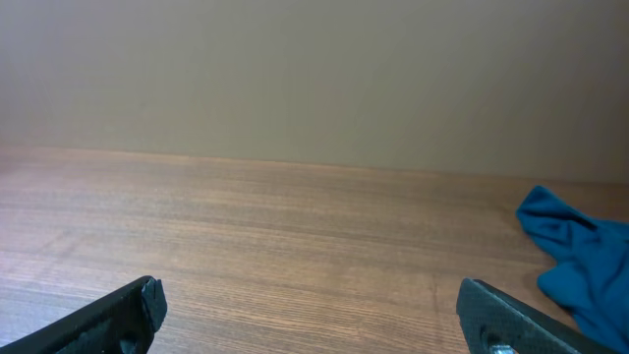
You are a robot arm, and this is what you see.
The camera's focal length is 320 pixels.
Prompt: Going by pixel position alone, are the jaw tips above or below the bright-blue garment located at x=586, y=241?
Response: below

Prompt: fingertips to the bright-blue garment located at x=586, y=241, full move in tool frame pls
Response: right by 31.6 cm; down by 14.9 cm; forward by 23.2 cm

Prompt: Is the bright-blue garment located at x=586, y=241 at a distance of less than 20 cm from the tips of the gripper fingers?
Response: no

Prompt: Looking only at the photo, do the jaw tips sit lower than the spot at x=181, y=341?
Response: no

